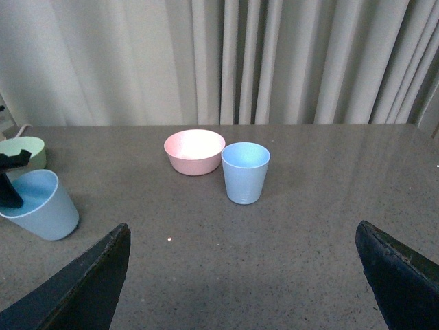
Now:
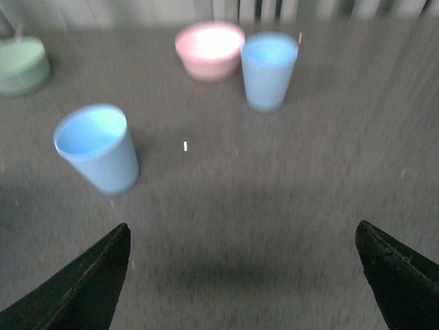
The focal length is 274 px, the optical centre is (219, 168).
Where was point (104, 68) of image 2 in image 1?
[97, 162]
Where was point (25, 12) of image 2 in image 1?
[31, 113]
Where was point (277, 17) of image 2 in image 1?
[252, 124]
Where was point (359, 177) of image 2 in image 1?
[332, 269]
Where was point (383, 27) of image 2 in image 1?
[341, 135]
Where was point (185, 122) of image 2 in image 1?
[170, 215]
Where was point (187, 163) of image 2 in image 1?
[171, 256]
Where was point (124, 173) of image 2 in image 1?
hidden
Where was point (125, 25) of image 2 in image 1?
[119, 125]
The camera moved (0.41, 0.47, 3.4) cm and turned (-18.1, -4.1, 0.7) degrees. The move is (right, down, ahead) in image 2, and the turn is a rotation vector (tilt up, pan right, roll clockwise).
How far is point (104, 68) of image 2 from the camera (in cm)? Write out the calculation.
Match in image 1: (97, 162)
Lens distortion: small
Corrected for the turn = (97, 162) rotated by (18.1, 4.1, -0.7) degrees = (113, 75)
Parallax in x = 113 − 104 = 9 px, too small to triangulate
Depth ≈ 53.9 cm
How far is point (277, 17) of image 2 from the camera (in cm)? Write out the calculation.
Match in image 1: (252, 124)
Lens distortion: small
Corrected for the turn = (252, 124) rotated by (18.1, 4.1, -0.7) degrees = (276, 25)
Parallax in y = 25 − 17 = 8 px, too small to triangulate
Depth ≈ 61.6 cm
